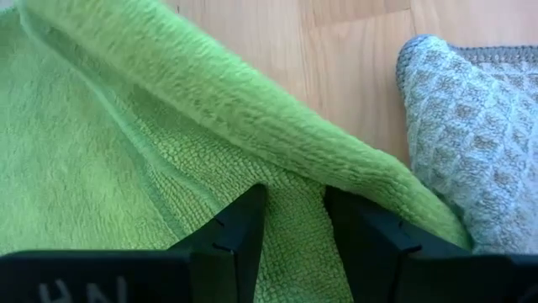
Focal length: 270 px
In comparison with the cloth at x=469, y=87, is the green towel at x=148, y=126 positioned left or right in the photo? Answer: Left
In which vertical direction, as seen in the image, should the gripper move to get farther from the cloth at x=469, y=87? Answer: Down
